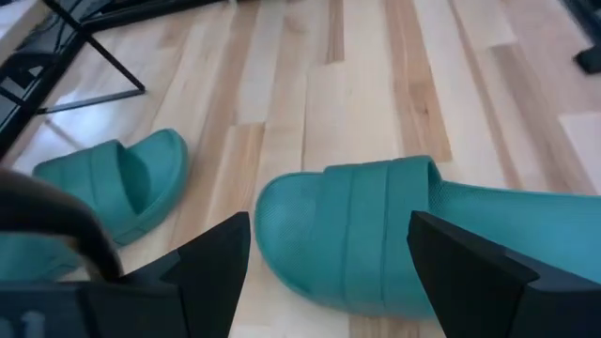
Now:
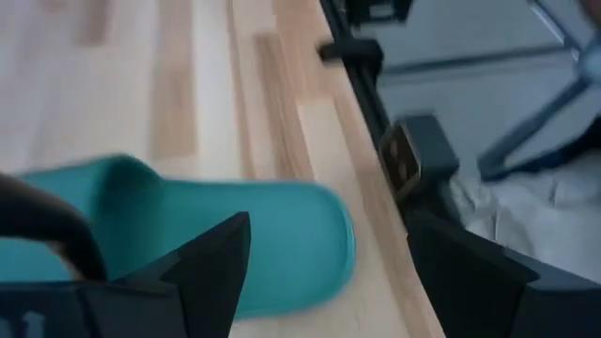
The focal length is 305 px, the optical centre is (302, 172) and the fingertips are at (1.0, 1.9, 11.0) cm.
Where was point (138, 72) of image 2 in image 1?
[379, 83]
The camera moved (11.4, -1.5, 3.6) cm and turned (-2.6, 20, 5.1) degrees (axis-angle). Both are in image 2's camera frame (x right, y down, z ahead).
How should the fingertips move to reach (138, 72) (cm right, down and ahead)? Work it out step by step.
In image 1: (379, 83)
Lens distortion: small
Without the rotation = (379, 83) rotated by (2.6, -20, -5.1) degrees = (263, 68)
Shift in x = 263 - 138 = 125 px
Pixels from centre = 263 - 302 = -39 px
Depth = (focal length × move right - pixels from centre × move ahead) / shift = (305 × 11.4 - (-39) × 3.6) / 125 = (3477 - (-140.4)) / 125 = 3617.4 / 125 = 28.9 cm
Right of the camera ≈ -15.7 cm
Down from the camera ≈ -9.6 cm
Offset = (right, down, depth) - fingertips = (-15.7, -9.6, 28.9) - (1.0, 1.9, 11.0) = (-16.7, -11.5, 17.9) cm
Between the fingers? no
